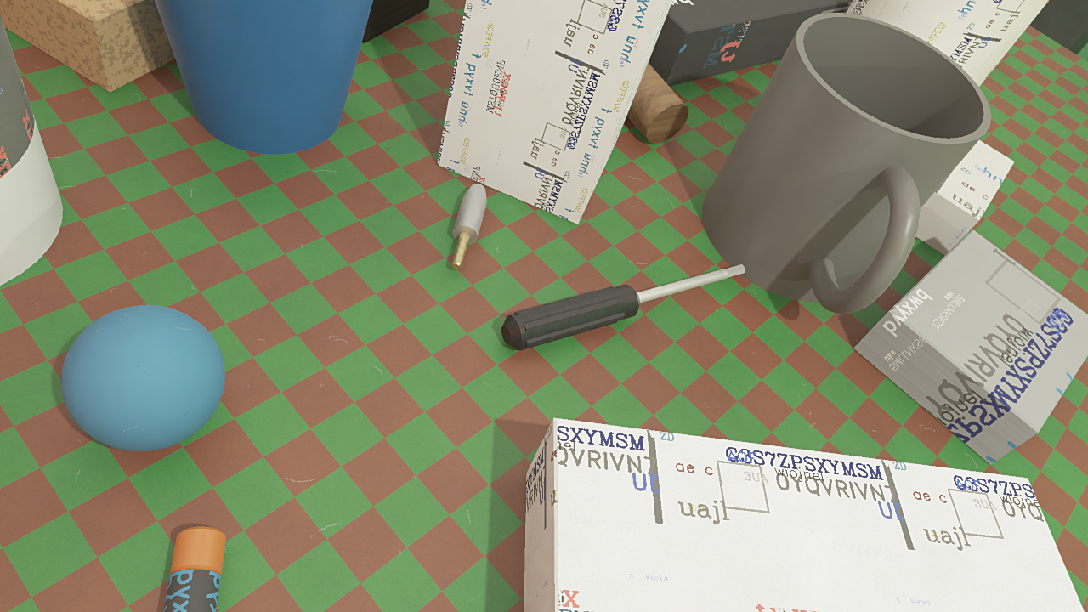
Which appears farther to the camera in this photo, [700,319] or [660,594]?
[700,319]

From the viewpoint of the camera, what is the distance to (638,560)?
210 mm

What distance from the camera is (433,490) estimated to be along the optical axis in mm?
251

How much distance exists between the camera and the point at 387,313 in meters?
0.29

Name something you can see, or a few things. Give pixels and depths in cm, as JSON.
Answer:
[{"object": "plug", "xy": [468, 221], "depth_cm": 31.4}, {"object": "screwdriver", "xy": [592, 310], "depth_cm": 29.6}]

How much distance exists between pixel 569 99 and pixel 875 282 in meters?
0.13

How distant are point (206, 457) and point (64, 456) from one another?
0.129 ft

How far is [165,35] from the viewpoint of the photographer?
334 mm

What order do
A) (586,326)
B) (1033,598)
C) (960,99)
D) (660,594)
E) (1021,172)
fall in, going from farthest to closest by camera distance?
(1021,172), (960,99), (586,326), (1033,598), (660,594)

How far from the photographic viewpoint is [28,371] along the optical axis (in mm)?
243

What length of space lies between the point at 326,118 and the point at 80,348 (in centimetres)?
14.9

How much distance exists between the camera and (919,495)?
0.810 ft

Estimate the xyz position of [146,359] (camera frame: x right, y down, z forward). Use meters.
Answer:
(-0.108, 0.014, 0.210)

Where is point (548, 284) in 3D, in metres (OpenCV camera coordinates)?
(0.002, -0.009, 0.317)

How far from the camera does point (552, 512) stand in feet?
0.71

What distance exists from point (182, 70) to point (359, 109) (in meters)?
0.08

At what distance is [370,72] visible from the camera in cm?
37.4

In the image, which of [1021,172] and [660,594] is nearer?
[660,594]
